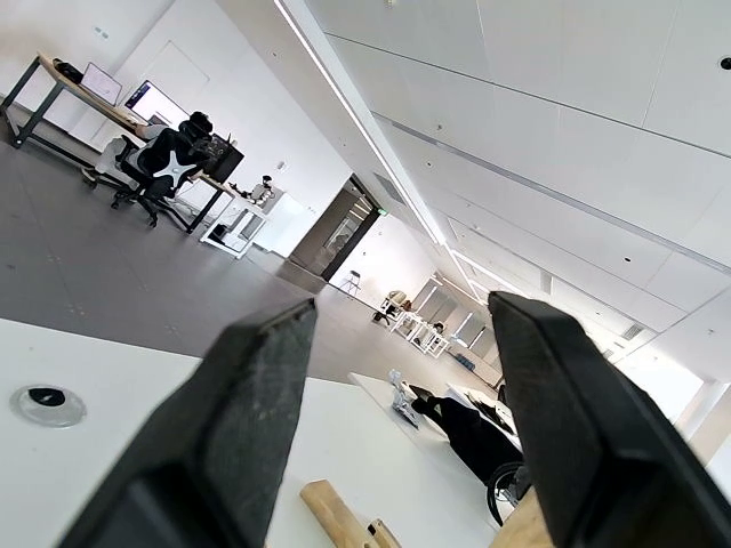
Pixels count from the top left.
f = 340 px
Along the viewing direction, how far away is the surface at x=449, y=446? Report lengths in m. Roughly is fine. 1.10
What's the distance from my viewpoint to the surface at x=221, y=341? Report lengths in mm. 67
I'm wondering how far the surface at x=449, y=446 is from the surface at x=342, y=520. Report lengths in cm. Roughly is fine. 77
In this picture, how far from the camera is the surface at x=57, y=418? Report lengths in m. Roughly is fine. 0.31
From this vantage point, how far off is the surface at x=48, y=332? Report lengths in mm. 389
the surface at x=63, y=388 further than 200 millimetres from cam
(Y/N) Y
